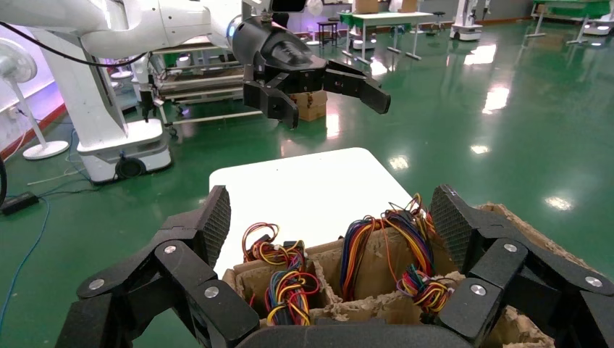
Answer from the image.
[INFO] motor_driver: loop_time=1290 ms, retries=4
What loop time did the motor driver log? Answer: The motor driver logged a loop time of 1290 ms.
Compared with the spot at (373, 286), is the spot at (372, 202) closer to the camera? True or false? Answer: false
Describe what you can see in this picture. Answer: A gripper's black jaws are over a divided cardboard box of colourful wire bundles next to a white table, with a white robot arm and a shiny green floor beyond.
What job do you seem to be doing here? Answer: Picking or sorting wire bundles
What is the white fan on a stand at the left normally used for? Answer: Blowing air to cool people
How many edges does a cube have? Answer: A cube has 12 edges.
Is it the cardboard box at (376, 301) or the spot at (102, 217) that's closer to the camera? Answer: Comparing how far the cardboard box at (376, 301) and the spot at (102, 217) are from the camera, the nearer is the cardboard box at (376, 301).
